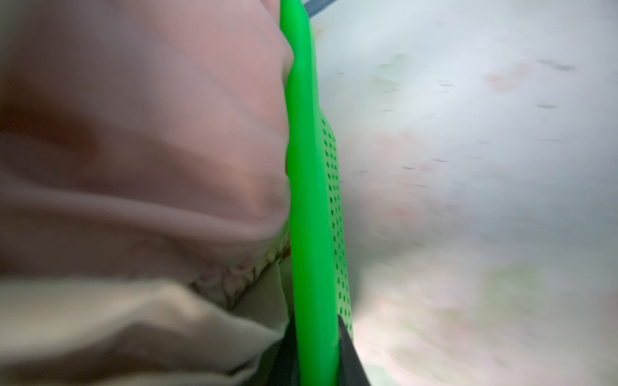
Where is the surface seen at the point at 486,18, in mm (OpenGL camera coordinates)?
(164, 163, -208)

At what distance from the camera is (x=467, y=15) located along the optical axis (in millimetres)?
217

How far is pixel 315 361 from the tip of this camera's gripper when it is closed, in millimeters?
32

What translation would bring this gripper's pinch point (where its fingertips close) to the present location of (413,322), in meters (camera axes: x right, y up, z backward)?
(0.079, -0.040, -0.078)

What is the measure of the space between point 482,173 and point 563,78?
0.09 meters

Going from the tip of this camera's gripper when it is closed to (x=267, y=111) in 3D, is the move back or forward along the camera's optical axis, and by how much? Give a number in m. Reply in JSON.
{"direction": "back", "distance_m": 0.025}

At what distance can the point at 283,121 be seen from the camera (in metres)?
0.07

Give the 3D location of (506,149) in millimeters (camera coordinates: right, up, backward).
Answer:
(154, 39, -174)

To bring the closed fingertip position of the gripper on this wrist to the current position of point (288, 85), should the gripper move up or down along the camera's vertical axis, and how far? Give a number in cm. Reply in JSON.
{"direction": "up", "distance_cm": 9.0}

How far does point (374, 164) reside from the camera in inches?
8.64

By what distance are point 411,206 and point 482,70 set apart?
133 millimetres

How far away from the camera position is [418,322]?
0.559 feet

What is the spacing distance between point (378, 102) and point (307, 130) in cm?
19.1

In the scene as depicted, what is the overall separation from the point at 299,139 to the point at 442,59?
0.22 meters

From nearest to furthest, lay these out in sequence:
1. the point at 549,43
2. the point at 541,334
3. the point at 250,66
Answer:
the point at 250,66
the point at 541,334
the point at 549,43

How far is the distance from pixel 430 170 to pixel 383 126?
0.211 ft

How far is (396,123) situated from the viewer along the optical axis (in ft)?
0.72

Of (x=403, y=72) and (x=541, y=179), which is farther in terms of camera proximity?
(x=403, y=72)

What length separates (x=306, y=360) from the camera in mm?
63

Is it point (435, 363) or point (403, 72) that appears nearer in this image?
point (435, 363)

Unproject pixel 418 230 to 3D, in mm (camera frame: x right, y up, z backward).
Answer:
(90, -24, -187)

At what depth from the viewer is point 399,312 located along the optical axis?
0.18m

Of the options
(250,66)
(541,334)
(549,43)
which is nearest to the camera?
(250,66)

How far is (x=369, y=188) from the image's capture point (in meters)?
0.21

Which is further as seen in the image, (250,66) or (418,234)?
(418,234)

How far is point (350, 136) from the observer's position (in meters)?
0.24

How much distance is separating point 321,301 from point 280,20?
0.10m
